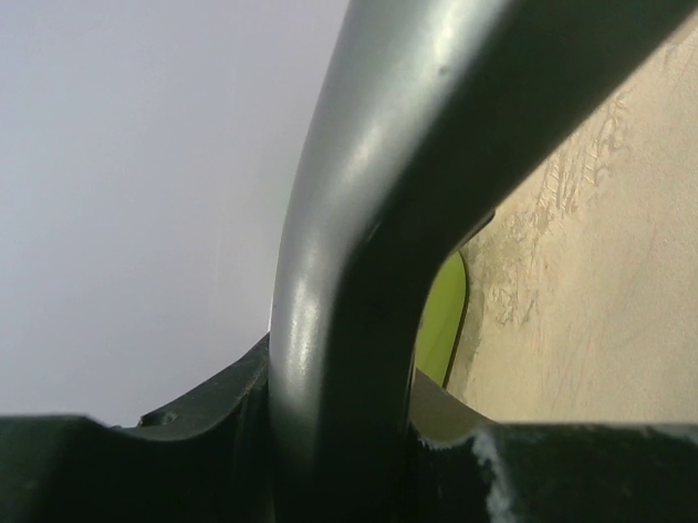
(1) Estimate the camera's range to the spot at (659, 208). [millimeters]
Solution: 212 mm.
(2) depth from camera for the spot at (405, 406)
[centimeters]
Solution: 7.2 cm.
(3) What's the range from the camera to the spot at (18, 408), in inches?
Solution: 23.7 in.
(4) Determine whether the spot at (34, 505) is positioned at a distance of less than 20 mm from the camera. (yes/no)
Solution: No.
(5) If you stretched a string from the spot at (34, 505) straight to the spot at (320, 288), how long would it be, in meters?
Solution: 0.041 m.
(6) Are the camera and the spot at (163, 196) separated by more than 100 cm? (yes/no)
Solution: No.
